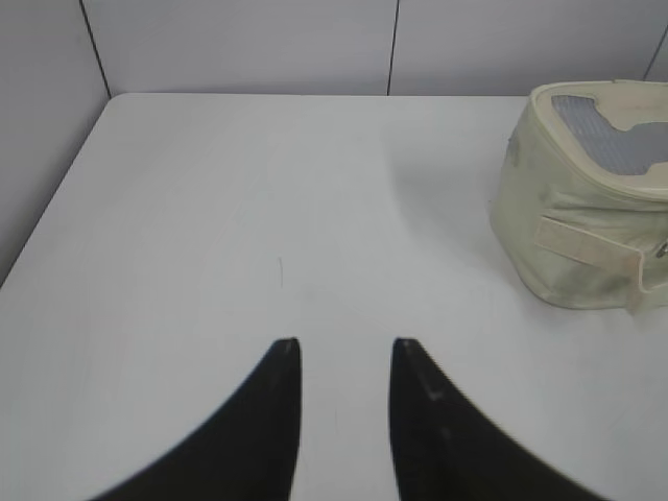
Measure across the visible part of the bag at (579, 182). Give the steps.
Physical size ≈ 19.5 cm
Opposite edges: (579, 82), (579, 308)
Size in pixels = 308 - 82 = 226 px
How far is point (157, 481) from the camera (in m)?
0.07
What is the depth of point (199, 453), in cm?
7.3
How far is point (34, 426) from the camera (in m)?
0.37
